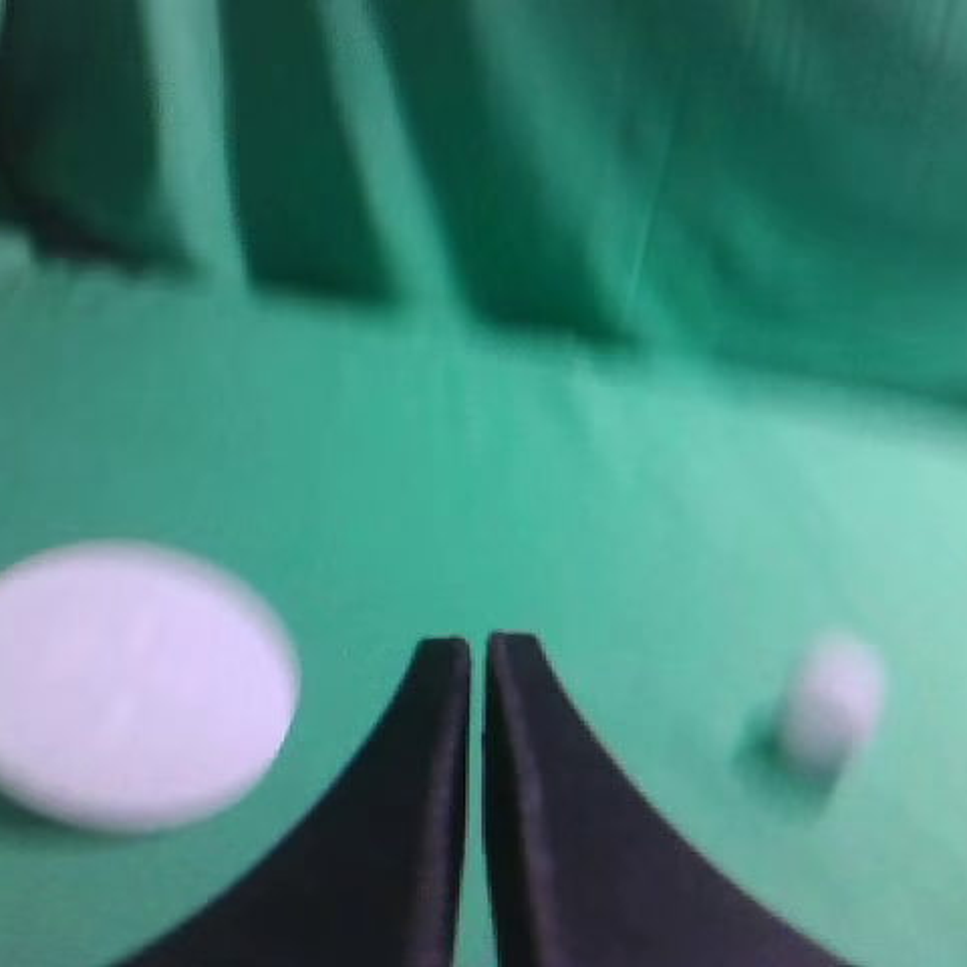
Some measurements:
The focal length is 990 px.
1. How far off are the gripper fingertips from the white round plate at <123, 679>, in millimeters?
246 mm
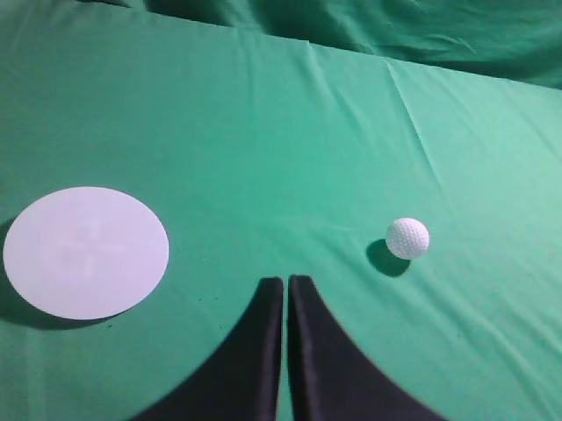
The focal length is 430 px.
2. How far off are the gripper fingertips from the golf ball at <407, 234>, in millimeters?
303 mm
